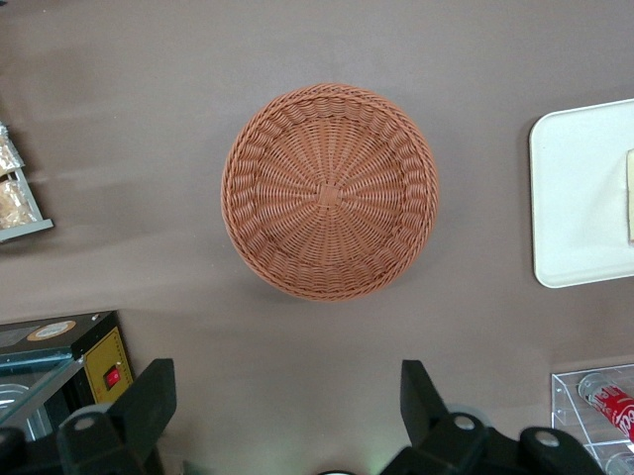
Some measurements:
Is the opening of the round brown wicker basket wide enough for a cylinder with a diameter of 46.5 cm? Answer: No.
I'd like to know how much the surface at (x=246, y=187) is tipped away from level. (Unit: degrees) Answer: 55
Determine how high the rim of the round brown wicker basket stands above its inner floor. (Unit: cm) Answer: 4.7
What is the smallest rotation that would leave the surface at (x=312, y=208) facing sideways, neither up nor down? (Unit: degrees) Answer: 89
